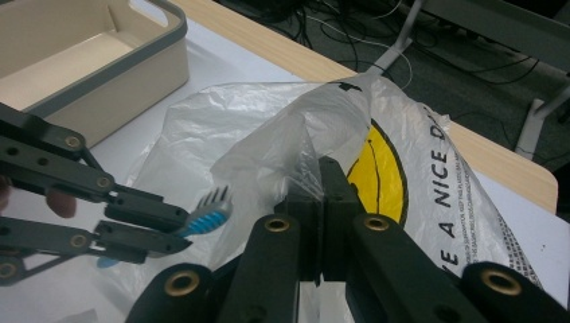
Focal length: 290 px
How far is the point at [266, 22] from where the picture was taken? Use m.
roughly 1.674 metres
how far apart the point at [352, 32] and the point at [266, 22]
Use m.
roughly 0.505 metres
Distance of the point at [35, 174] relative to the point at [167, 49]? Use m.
roughly 0.260 metres
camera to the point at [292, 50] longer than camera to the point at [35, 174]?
yes
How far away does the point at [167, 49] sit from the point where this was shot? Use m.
roughly 0.341 metres
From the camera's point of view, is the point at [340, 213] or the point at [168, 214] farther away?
the point at [168, 214]
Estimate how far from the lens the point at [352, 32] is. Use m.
roughly 1.705 metres
